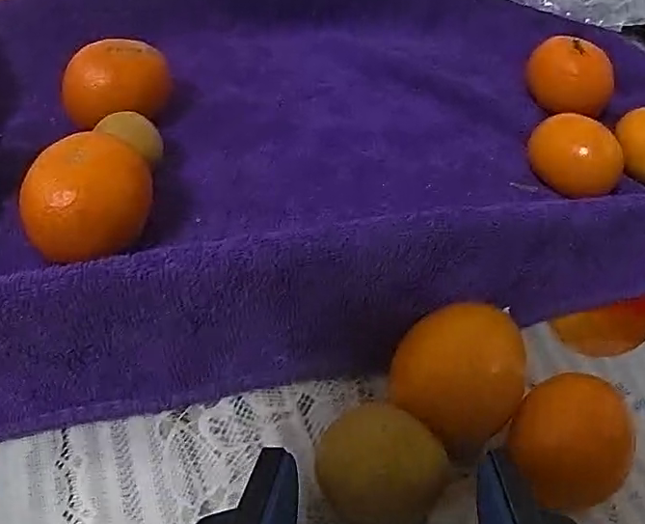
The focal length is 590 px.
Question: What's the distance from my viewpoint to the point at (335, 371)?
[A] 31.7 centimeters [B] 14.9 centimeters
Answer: B

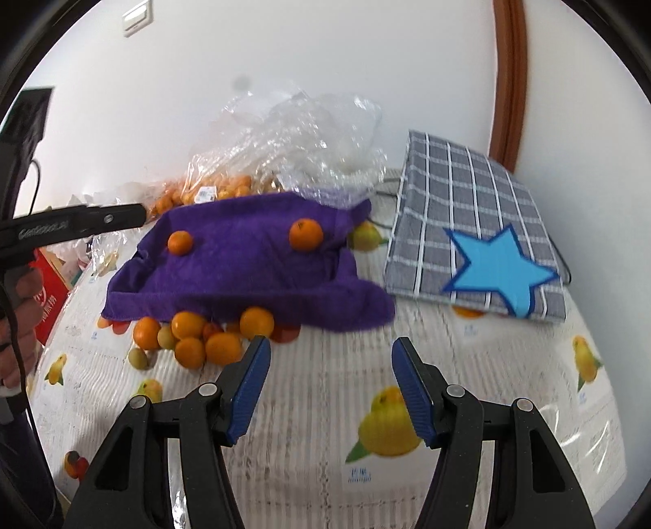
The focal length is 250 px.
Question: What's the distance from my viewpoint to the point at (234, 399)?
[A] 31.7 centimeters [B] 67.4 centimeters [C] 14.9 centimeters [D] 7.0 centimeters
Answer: D

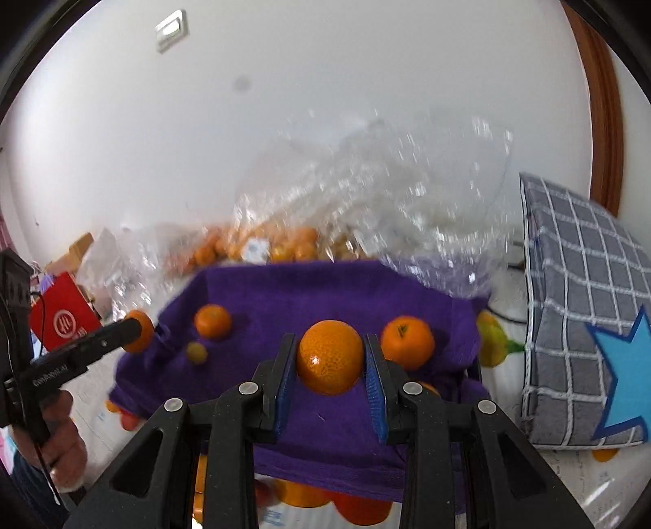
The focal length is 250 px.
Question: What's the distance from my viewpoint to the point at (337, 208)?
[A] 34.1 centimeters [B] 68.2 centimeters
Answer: A

